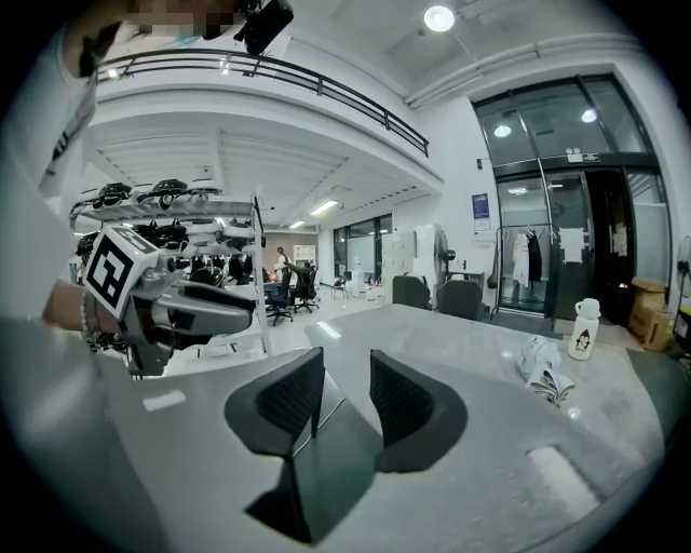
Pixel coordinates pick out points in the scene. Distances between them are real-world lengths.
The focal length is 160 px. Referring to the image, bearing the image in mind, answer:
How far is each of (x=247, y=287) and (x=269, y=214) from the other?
3.807 m

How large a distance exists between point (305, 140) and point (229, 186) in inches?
84.83

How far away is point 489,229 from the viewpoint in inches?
87.32

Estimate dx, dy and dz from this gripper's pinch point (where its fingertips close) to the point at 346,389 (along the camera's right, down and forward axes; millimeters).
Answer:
(7, 224, 222)

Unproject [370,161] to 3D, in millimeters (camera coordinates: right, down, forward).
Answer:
(335, -1471, 1957)

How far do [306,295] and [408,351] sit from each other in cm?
359.6

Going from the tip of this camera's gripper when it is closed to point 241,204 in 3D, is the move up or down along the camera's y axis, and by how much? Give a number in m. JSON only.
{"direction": "up", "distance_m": 0.629}

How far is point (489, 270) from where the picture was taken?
2.267m

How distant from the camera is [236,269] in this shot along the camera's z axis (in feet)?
5.354

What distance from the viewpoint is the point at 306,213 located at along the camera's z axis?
14.693 feet

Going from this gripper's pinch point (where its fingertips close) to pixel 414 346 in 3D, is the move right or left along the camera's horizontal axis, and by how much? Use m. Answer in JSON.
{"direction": "right", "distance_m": 0.239}

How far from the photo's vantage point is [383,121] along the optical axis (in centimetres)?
213.1

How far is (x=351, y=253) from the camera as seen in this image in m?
5.330

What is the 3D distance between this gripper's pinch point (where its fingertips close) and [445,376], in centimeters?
40.9

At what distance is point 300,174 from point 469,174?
3.122 m

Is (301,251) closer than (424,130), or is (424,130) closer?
(424,130)

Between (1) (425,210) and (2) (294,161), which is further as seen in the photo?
(1) (425,210)

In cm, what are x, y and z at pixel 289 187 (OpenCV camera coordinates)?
(-117.6, -173.0, 309.9)

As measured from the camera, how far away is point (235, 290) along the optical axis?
1.400 meters

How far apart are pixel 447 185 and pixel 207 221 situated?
379.3cm

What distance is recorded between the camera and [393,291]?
5.836 ft

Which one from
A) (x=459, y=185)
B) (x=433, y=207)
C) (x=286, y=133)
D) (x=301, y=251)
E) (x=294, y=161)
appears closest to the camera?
(x=286, y=133)

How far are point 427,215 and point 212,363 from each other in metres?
4.344

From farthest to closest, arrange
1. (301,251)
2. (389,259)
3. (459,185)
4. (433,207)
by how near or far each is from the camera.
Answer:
(301,251), (389,259), (433,207), (459,185)

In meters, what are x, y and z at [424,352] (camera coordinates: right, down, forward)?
(0.250, 0.263, 0.456)

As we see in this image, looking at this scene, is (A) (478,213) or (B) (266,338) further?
(A) (478,213)

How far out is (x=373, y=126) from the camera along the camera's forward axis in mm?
1634
